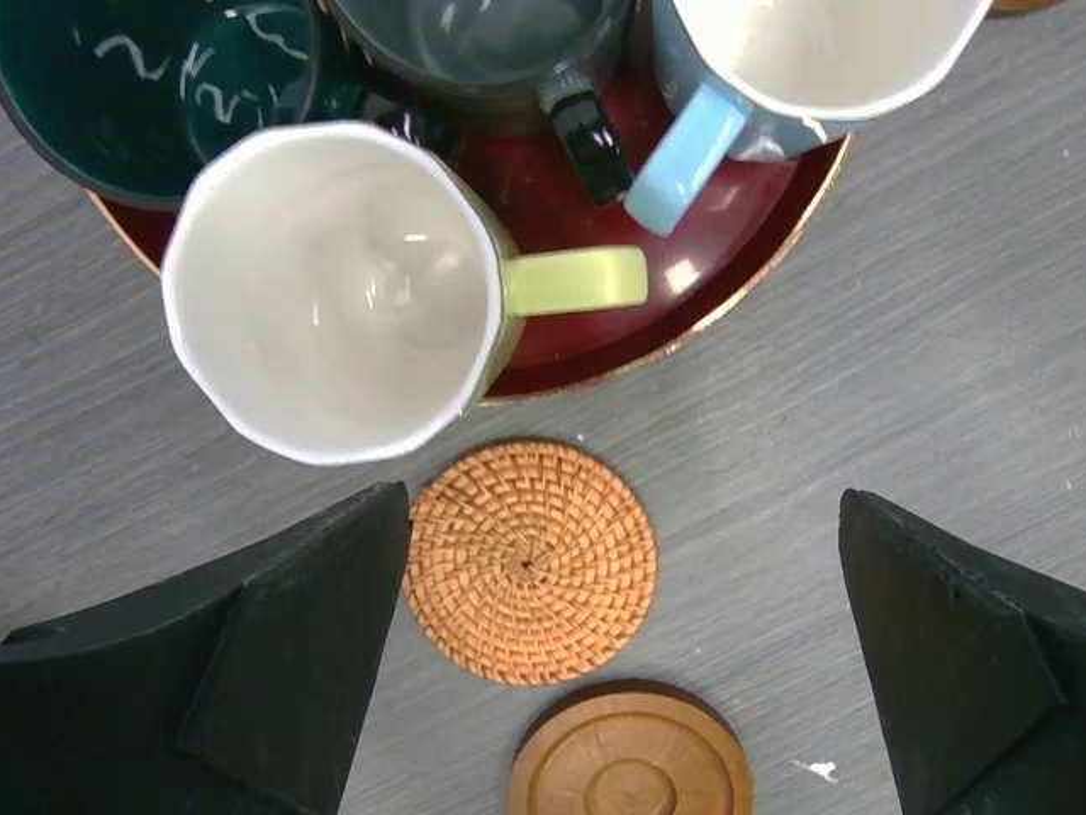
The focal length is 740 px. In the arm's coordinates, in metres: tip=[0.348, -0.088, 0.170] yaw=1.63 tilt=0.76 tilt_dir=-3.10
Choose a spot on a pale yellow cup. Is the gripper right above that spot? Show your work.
Pale yellow cup: at (352, 287)
Where the gripper would land: (619, 411)
Error right in the image ≈ -0.097 m
Error up in the image ≈ 0.048 m
Image right, in the arm's axes = (cos(yaw), sin(yaw)) = (cos(1.63), sin(1.63)) = (-0.059, 0.998)
Image up, in the arm's axes = (-sin(yaw), cos(yaw)) = (-0.998, -0.059)
Move = error right · image right + error up · image up = -0.097 · (-0.059, 0.998) + 0.048 · (-0.998, -0.059) = (-0.042, -0.100) m
Target = tip + move = (0.348, -0.088) + (-0.042, -0.100) = (0.306, -0.188) m
Length of the move = √((-0.042)² + (-0.100)²) = 0.108 m
Lined up (within 0.02 m)? 0.108 ≥ 0.02, so no
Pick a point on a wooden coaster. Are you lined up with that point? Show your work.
Wooden coaster: at (632, 754)
Where the gripper would land: (619, 411)
Error right in the image ≈ 0.006 m
Error up in the image ≈ -0.153 m
Image right, in the arm's axes = (cos(yaw), sin(yaw)) = (cos(1.63), sin(1.63)) = (-0.059, 0.998)
Image up, in the arm's axes = (-sin(yaw), cos(yaw)) = (-0.998, -0.059)
Move = error right · image right + error up · image up = 0.006 · (-0.059, 0.998) + (-0.153) · (-0.998, -0.059) = (0.152, 0.015) m
Target = tip + move = (0.348, -0.088) + (0.152, 0.015) = (0.500, -0.073) m
Length of the move = √(0.152² + 0.015²) = 0.153 m
Lined up (within 0.02 m)? 0.153 ≥ 0.02, so no
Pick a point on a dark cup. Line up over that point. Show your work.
Dark cup: at (138, 84)
Where the gripper would land: (619, 411)
Error right in the image ≈ -0.157 m
Error up in the image ≈ 0.112 m
Image right, in the arm's axes = (cos(yaw), sin(yaw)) = (cos(1.63), sin(1.63)) = (-0.059, 0.998)
Image up, in the arm's axes = (-sin(yaw), cos(yaw)) = (-0.998, -0.059)
Move = error right · image right + error up · image up = -0.157 · (-0.059, 0.998) + 0.112 · (-0.998, -0.059) = (-0.103, -0.163) m
Target = tip + move = (0.348, -0.088) + (-0.103, -0.163) = (0.245, -0.251) m
Length of the move = √((-0.103)² + (-0.163)²) = 0.193 m
Lined up already (within 0.02 m)? 0.193 ≥ 0.02, so no
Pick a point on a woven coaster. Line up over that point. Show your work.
Woven coaster: at (531, 569)
Where the gripper would land: (619, 411)
Error right in the image ≈ -0.037 m
Error up in the image ≈ -0.067 m
Image right, in the arm's axes = (cos(yaw), sin(yaw)) = (cos(1.63), sin(1.63)) = (-0.059, 0.998)
Image up, in the arm's axes = (-sin(yaw), cos(yaw)) = (-0.998, -0.059)
Move = error right · image right + error up · image up = -0.037 · (-0.059, 0.998) + (-0.067) · (-0.998, -0.059) = (0.069, -0.033) m
Target = tip + move = (0.348, -0.088) + (0.069, -0.033) = (0.417, -0.121) m
Length of the move = √(0.069² + (-0.033)²) = 0.076 m
Lined up already (within 0.02 m)? 0.076 ≥ 0.02, so no
